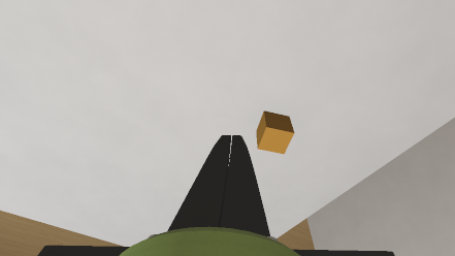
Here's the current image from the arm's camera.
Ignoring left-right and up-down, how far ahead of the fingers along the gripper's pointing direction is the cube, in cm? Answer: 6.9
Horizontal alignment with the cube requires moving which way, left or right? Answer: right
